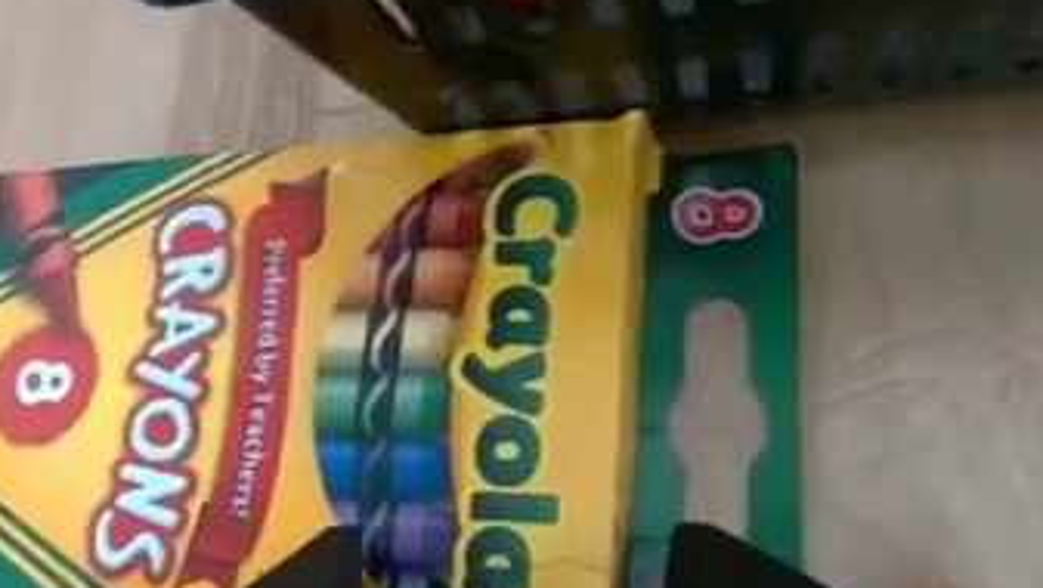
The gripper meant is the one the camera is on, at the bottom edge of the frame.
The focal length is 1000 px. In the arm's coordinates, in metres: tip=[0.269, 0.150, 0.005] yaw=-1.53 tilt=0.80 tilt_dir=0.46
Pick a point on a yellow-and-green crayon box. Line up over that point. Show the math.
Yellow-and-green crayon box: at (348, 422)
Spot straight below the gripper: (512, 562)
Offset right in the picture ≈ -0.018 m
Offset up in the picture ≈ 0.017 m
Picture right, in the arm's axes = (cos(yaw), sin(yaw)) = (cos(-1.53), sin(-1.53)) = (0.041, -0.999)
Picture up, in the arm's axes = (-sin(yaw), cos(yaw)) = (0.999, 0.041)
Move = offset right · picture right + offset up · picture up = -0.018 · (0.041, -0.999) + 0.017 · (0.999, 0.041) = (0.016, 0.019) m
Target = tip + move = (0.269, 0.150) + (0.016, 0.019) = (0.285, 0.169) m
Length of the move = √(0.016² + 0.019²) = 0.025 m
Lined up already (within 0.02 m)? 0.025 ≥ 0.02, so no
